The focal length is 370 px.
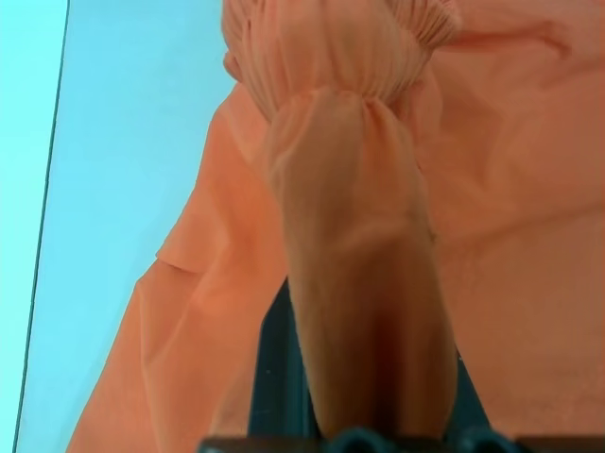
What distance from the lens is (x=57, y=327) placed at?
21.8 centimetres

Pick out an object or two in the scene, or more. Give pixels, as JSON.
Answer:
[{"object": "orange fabric", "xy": [359, 236]}]

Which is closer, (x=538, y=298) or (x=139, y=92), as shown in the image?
(x=538, y=298)

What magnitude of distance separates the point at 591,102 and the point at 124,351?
234 millimetres

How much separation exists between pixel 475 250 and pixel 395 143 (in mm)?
111

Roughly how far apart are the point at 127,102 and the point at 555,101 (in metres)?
0.253

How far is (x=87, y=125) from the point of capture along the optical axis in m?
0.258

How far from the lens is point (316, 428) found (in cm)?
6.1

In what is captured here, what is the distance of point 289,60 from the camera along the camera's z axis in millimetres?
74

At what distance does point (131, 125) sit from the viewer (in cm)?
25.0

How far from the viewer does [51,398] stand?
20.7 cm

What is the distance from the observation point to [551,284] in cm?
15.0

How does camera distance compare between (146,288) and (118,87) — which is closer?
(146,288)

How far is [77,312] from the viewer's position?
21.8 centimetres

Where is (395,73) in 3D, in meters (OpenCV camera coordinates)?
(0.019, -0.032, 0.078)

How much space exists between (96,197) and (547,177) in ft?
0.822

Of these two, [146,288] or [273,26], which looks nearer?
[273,26]

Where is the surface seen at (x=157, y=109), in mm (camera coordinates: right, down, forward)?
(-98, -79, 250)
